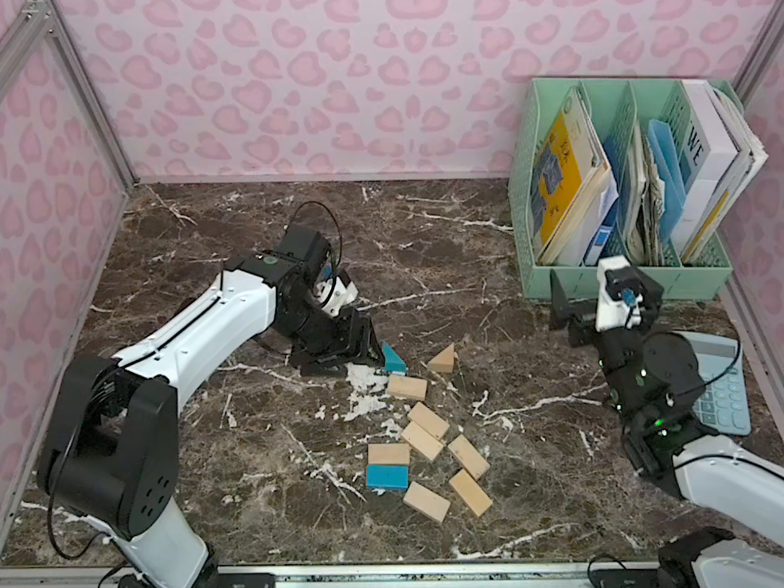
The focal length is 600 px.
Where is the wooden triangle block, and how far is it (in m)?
(442, 363), 0.955 m
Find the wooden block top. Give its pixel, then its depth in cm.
(399, 386), 93.4 cm
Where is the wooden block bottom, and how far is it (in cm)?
(426, 501), 82.7 cm
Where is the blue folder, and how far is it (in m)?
(665, 158), 0.911 m
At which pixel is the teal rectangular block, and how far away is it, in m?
(377, 476), 0.845 m
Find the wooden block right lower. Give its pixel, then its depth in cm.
(462, 482), 83.9 cm
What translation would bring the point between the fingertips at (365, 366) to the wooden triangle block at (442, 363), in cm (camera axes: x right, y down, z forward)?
12.1, 2.0, 10.6
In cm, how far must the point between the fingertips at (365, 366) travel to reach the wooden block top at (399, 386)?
11.2
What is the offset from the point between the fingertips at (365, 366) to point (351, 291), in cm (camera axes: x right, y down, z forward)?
-2.1, -10.7, 1.0
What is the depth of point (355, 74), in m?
1.093
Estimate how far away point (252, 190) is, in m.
1.222
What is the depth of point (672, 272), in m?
0.994
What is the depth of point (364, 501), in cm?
83.5
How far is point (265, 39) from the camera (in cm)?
103.8
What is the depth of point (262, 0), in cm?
98.0
